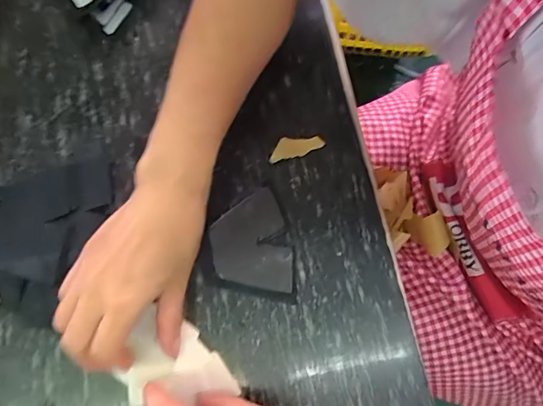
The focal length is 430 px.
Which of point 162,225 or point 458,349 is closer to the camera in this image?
point 162,225

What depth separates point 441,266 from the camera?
433 millimetres

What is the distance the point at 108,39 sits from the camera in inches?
15.38

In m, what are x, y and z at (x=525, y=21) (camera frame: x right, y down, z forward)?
(0.147, -0.105, 0.245)

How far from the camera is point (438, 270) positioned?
1.428 feet

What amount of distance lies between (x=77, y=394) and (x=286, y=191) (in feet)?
0.721

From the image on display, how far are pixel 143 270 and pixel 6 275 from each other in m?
0.143

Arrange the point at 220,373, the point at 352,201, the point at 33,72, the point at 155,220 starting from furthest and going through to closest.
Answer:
the point at 33,72 > the point at 352,201 > the point at 220,373 > the point at 155,220

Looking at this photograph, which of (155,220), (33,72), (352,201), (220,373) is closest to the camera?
(155,220)

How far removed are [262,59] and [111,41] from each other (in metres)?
0.160

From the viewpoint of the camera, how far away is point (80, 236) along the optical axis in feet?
1.101

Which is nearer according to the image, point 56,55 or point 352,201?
point 352,201

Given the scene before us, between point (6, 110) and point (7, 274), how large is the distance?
151 millimetres

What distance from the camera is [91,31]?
38.1 cm

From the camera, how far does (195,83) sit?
0.298 meters

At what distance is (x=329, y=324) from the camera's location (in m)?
0.322

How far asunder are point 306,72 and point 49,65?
0.767 ft

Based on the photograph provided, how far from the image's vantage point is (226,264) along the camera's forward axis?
33.4 cm

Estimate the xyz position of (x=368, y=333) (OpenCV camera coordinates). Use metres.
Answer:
(0.073, 0.099, 0.320)

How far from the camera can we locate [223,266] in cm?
33.4

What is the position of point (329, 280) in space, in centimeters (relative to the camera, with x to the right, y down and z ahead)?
(4.5, 6.1, 33.1)

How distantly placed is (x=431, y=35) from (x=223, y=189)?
0.672 feet

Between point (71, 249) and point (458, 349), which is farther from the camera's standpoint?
point (458, 349)
